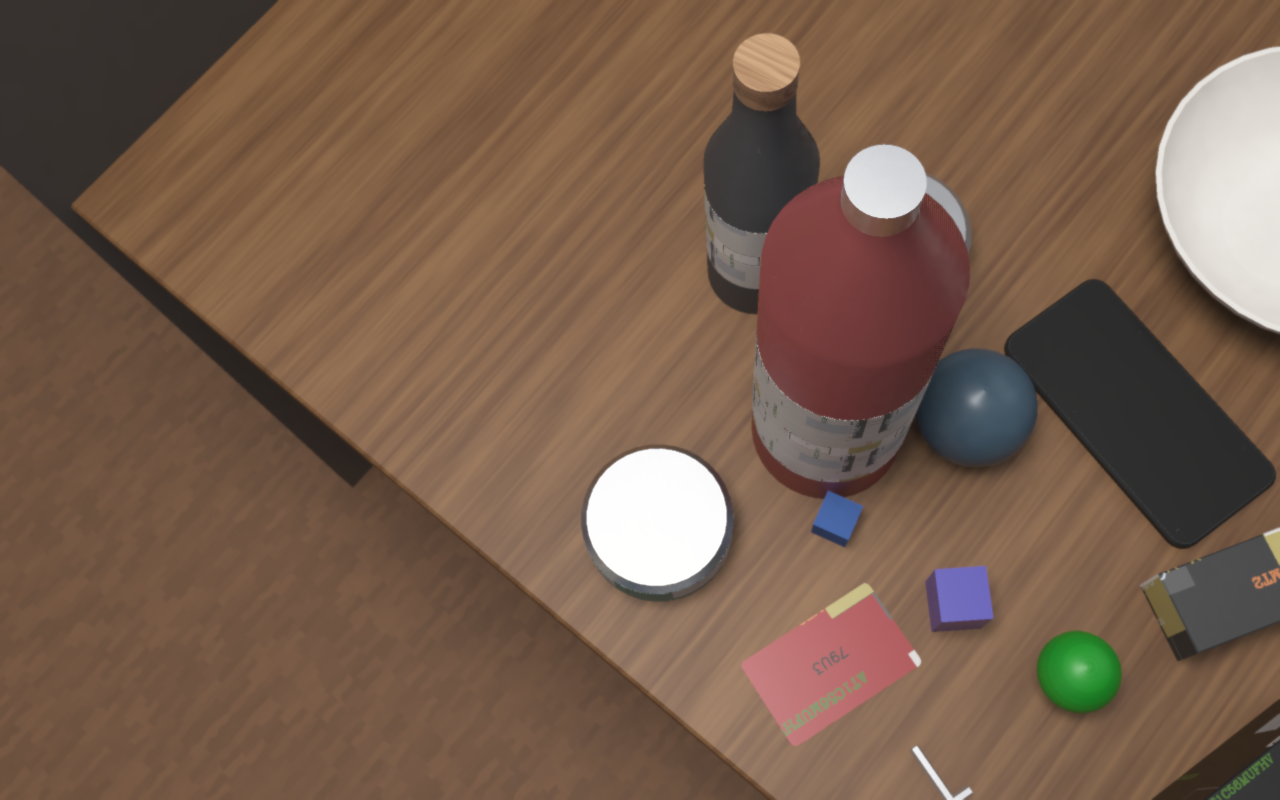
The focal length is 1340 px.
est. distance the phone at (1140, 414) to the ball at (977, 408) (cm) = 11.8
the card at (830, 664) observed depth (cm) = 74.2
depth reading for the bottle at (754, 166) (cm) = 65.4
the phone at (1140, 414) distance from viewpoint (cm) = 76.7
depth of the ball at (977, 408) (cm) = 71.6
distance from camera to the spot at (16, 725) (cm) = 147.5
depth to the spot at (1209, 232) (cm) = 80.1
